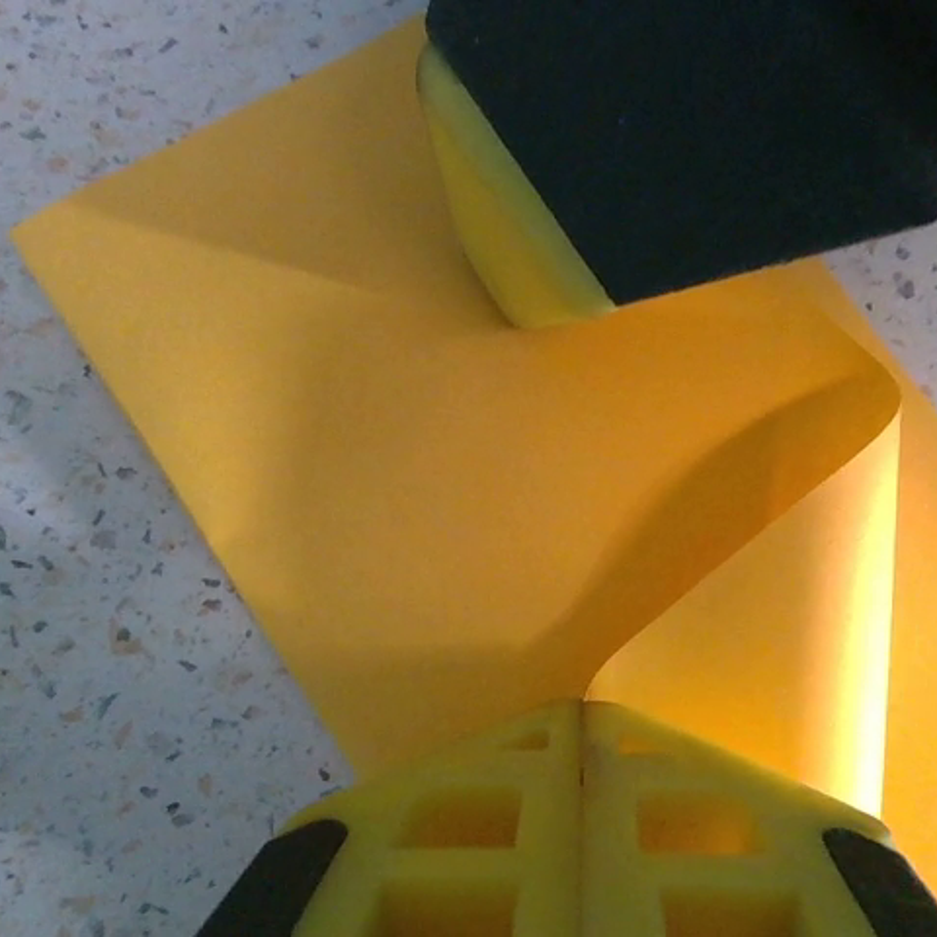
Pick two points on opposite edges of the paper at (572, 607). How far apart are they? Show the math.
Actual span ≈ 9.4 cm
Edges: (395, 758), (880, 346)
Span in pixels = √((880 − 395)² + (758 − 346)²) = 636 px
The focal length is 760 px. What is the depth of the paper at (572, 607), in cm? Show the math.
Depth = focal length × actual span ÷ span in pixels = 760 × 9.4 ÷ 636 = 11.2 cm
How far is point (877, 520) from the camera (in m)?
0.11
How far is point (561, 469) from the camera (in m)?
0.11
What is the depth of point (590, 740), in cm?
7.9
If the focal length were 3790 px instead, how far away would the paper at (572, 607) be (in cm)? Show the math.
Depth = focal length × actual span ÷ span in pixels = 3790 × 9.4 ÷ 636 = 56.0 cm
